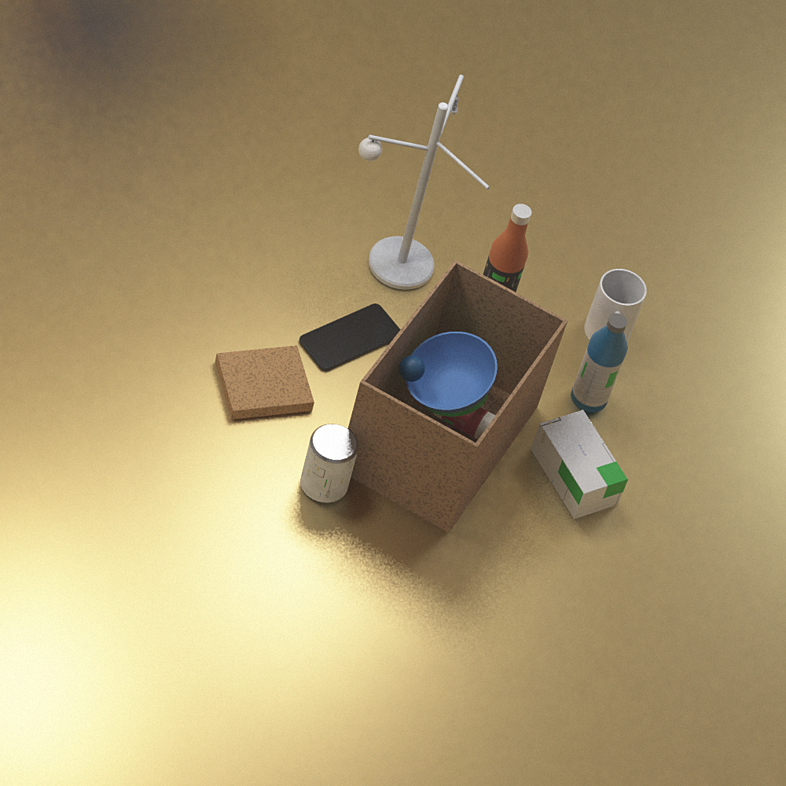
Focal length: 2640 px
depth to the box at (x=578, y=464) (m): 4.07
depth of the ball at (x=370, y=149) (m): 4.09
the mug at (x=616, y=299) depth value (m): 4.33
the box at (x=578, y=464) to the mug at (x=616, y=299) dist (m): 0.38
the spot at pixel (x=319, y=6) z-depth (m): 4.70
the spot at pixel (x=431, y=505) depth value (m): 4.01
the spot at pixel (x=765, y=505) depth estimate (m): 4.18
